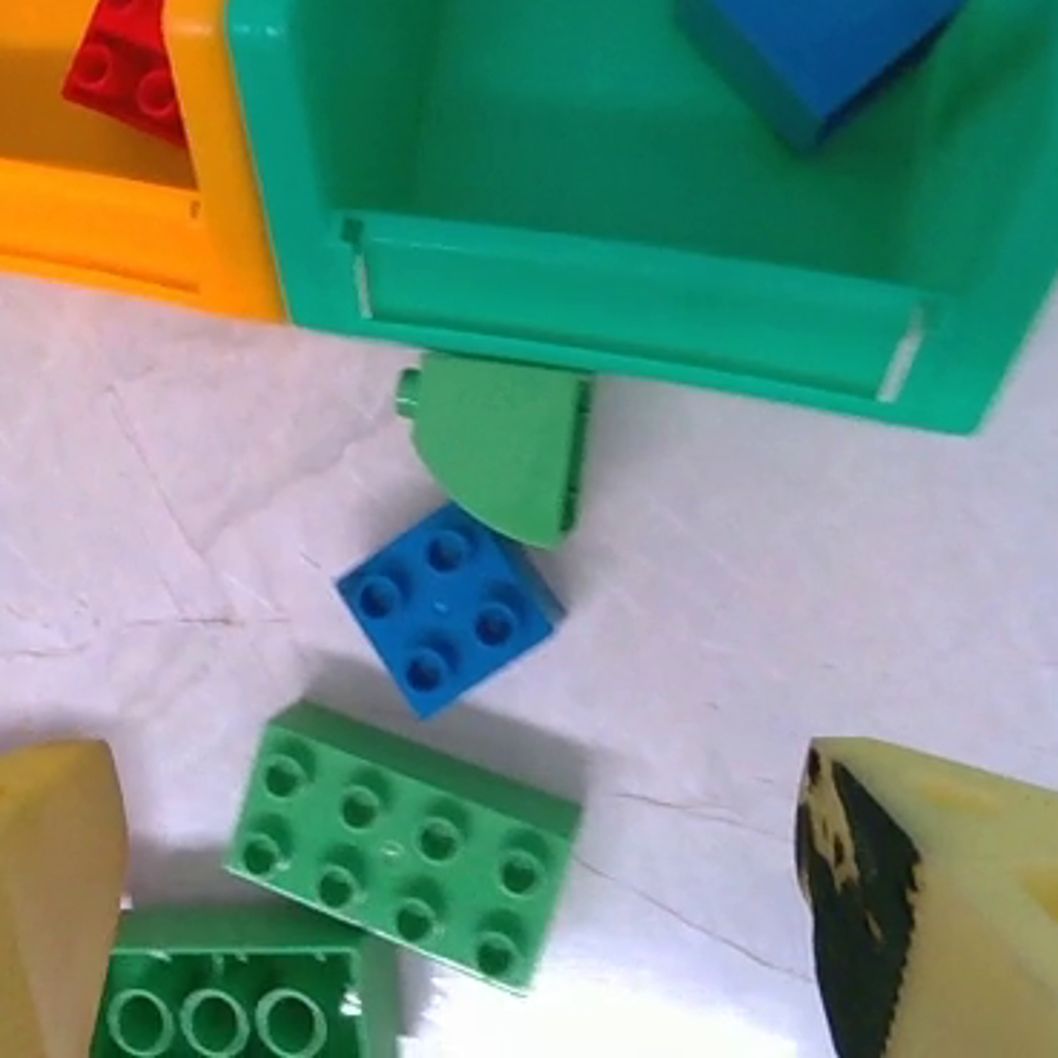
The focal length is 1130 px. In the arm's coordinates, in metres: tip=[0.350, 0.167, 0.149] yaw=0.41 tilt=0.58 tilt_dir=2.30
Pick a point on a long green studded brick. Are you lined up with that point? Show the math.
Long green studded brick: at (402, 838)
Where the gripper would land: (592, 606)
Gap right in the picture ≈ -0.035 m
Gap up in the picture ≈ -0.043 m
Picture right, in the arm's axes = (cos(yaw), sin(yaw)) = (cos(0.41), sin(0.41)) = (0.917, 0.399)
Picture up, in the arm's axes = (-sin(yaw), cos(yaw)) = (-0.399, 0.917)
Move = gap right · picture right + gap up · picture up = -0.035 · (0.917, 0.399) + (-0.043) · (-0.399, 0.917) = (-0.015, -0.053) m
New position = tip + move = (0.350, 0.167) + (-0.015, -0.053) = (0.335, 0.114) m
Distance to move = √((-0.015)² + (-0.053)²) = 0.055 m
Lined up (within 0.02 m)? 0.055 ≥ 0.02, so no
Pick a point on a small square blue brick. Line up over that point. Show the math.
Small square blue brick: at (448, 606)
Where the gripper would land: (592, 606)
Gap right in the picture ≈ -0.026 m
Gap up in the picture ≈ 0.001 m
Picture right, in the arm's axes = (cos(yaw), sin(yaw)) = (cos(0.41), sin(0.41)) = (0.917, 0.399)
Picture up, in the arm's axes = (-sin(yaw), cos(yaw)) = (-0.399, 0.917)
Move = gap right · picture right + gap up · picture up = -0.026 · (0.917, 0.399) + 0.001 · (-0.399, 0.917) = (-0.024, -0.009) m
New position = tip + move = (0.350, 0.167) + (-0.024, -0.009) = (0.326, 0.158) m
Distance to move = √((-0.024)² + (-0.009)²) = 0.026 m
Lined up before the move (within 0.02 m)? 0.026 ≥ 0.02, so no
